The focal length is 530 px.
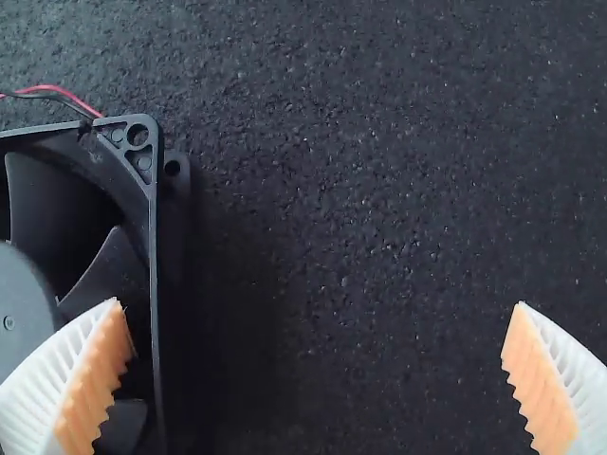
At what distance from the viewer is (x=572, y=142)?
139 mm

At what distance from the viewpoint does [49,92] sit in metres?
0.141

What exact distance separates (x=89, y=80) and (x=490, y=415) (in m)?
0.153

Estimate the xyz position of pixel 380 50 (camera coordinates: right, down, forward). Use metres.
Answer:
(0.021, -0.055, 0.144)

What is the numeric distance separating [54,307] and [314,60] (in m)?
0.097

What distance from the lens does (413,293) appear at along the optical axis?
13.3cm

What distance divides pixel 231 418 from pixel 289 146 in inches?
2.91

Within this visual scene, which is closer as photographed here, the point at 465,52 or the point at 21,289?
the point at 21,289

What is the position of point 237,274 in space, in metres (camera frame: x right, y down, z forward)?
(-0.019, 0.009, 0.133)

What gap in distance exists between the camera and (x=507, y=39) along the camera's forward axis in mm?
145

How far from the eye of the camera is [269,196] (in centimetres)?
13.6

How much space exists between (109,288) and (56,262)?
1.5cm

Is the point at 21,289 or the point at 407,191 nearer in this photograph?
the point at 21,289

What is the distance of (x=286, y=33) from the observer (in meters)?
0.145

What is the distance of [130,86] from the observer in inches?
5.58

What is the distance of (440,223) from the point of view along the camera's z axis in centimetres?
13.5
